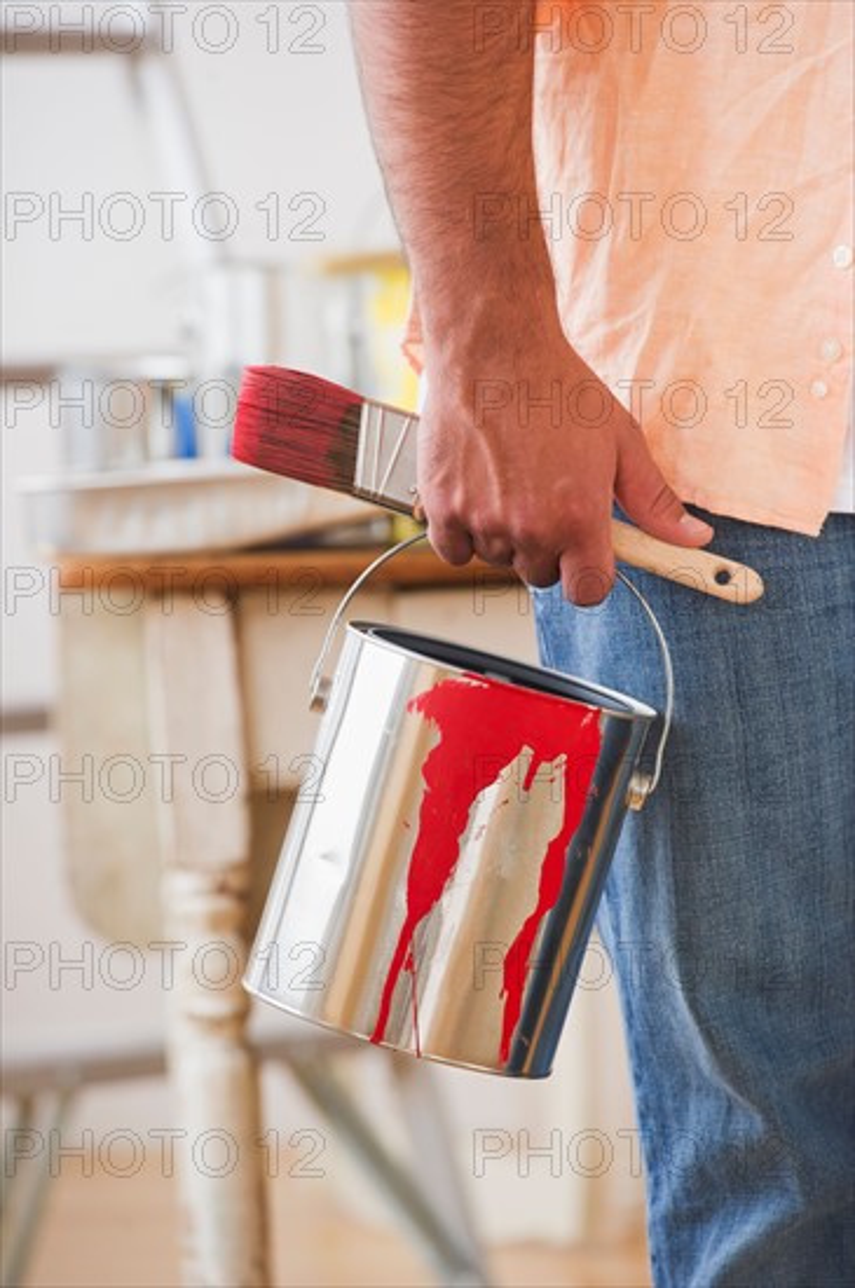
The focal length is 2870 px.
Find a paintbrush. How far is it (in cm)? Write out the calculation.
Pixel: (387, 467)
Edge pixels: (237, 406), (762, 593)
Size in the image = sqrt((762 - 237)^2 + (593 - 406)^2) = 557 px
Actual size: about 25.7 cm
Depth = focal length * actual size / size in the image = 2870 * 25.7 / 557 = 132.4 cm
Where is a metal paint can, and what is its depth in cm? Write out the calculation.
Pixel: (453, 851)
Edge pixels: (382, 1043), (631, 588)
Size in the image = sqrt((631 - 382)^2 + (1043 - 588)^2) = 519 px
Actual size: about 24.1 cm
Depth = focal length * actual size / size in the image = 2870 * 24.1 / 519 = 133.3 cm
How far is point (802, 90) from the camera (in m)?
1.316
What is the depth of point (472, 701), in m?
1.312
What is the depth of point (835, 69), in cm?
131.3
